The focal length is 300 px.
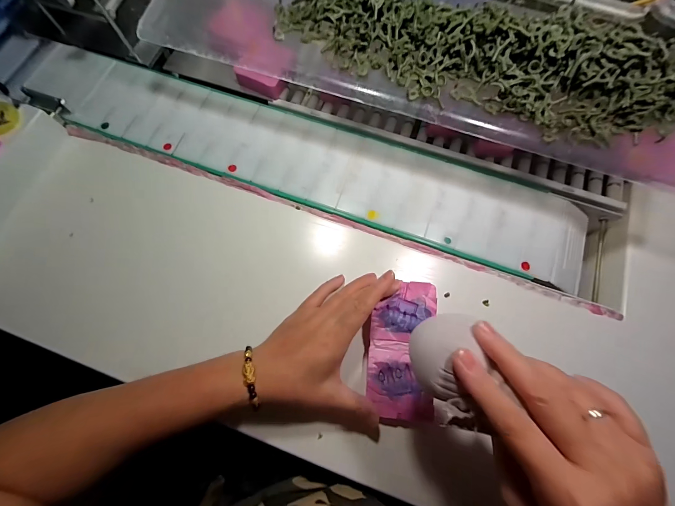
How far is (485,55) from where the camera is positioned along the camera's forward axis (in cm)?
29.3

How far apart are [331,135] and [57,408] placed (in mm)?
393

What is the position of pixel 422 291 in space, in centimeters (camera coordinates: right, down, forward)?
(9.1, 4.1, 32.1)

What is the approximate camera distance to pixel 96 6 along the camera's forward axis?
378 millimetres

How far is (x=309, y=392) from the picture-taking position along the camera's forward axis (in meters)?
0.264

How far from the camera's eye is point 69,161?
1.335 feet

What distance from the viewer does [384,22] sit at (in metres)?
0.303

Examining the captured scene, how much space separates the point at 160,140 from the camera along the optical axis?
402mm

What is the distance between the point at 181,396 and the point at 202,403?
19 mm

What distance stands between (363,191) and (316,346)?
201mm

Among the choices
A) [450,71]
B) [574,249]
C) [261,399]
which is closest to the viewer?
[261,399]

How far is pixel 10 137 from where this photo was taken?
0.360 metres

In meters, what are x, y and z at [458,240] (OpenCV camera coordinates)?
(0.147, -0.015, 0.363)

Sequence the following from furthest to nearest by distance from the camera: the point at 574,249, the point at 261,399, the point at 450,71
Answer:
the point at 574,249 → the point at 450,71 → the point at 261,399

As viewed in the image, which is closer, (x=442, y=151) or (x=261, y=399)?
(x=261, y=399)

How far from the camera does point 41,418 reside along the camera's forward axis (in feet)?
0.775

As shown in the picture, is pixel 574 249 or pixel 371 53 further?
pixel 574 249

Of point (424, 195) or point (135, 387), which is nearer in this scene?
point (135, 387)

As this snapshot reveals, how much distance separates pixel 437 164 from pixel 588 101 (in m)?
0.154

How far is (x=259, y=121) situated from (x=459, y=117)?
0.840 feet

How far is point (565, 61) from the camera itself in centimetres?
27.7

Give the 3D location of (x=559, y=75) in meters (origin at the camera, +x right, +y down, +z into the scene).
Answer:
(0.211, -0.169, 0.284)

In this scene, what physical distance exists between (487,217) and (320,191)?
210mm
